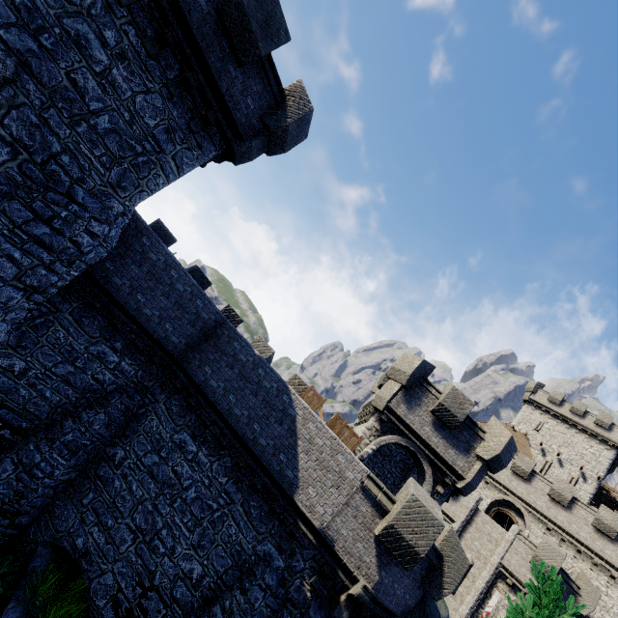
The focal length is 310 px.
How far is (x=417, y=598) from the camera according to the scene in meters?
11.4

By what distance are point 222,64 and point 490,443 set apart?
61.8 ft

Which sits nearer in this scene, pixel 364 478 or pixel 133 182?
pixel 133 182

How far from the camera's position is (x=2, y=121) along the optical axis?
282 inches

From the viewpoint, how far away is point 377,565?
33.2 feet

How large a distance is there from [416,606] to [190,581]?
8312 millimetres

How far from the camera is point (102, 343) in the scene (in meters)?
11.8

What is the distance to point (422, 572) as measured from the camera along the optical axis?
1125cm

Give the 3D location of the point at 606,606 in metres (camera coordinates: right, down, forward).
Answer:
(20.88, 20.88, 21.66)

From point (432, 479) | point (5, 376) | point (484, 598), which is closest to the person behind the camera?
point (5, 376)

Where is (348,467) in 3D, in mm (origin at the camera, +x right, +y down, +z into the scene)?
(1415, 5747, 11180)

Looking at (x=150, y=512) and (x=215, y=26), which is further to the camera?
(x=150, y=512)

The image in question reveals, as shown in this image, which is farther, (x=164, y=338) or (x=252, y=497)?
(x=164, y=338)

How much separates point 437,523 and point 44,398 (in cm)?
1427

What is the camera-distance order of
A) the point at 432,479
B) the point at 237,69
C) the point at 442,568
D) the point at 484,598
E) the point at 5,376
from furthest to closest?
the point at 484,598, the point at 432,479, the point at 442,568, the point at 5,376, the point at 237,69

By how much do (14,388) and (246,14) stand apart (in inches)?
549

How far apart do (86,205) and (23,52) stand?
10.9 ft

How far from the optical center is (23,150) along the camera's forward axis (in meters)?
7.54

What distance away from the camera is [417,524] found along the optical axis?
9984mm

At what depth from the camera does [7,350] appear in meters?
10.4

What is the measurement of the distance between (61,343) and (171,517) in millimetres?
7371

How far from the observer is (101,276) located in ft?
36.1

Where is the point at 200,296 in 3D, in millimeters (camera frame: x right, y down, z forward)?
(-4491, -499, 12773)
